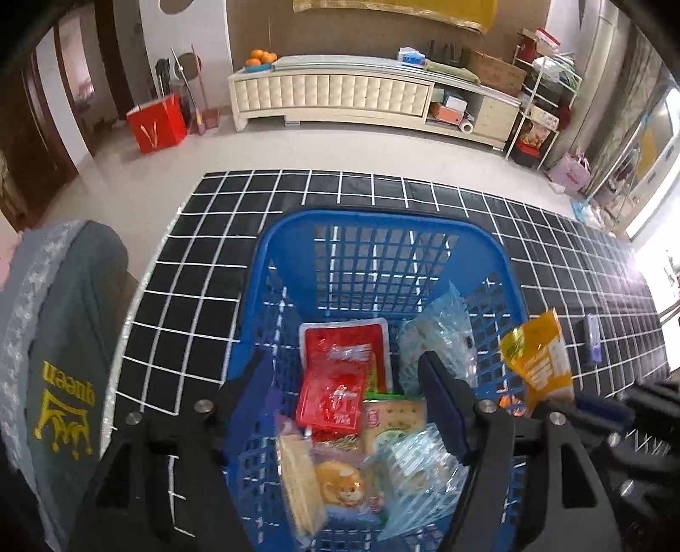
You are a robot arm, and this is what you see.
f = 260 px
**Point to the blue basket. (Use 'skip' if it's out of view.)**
(385, 221)

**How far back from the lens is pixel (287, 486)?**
5.4 inches.

